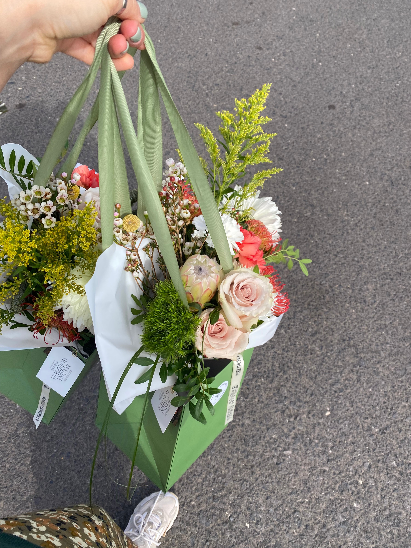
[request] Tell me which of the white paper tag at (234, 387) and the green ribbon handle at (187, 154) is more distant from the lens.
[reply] the white paper tag
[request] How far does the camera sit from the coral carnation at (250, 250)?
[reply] 54.1cm
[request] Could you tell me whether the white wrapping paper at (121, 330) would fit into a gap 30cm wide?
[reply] yes
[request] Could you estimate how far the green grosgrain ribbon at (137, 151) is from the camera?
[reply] 45.7cm
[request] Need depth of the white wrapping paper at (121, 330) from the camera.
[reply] 51.7cm
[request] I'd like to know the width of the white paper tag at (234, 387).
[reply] 1.2cm
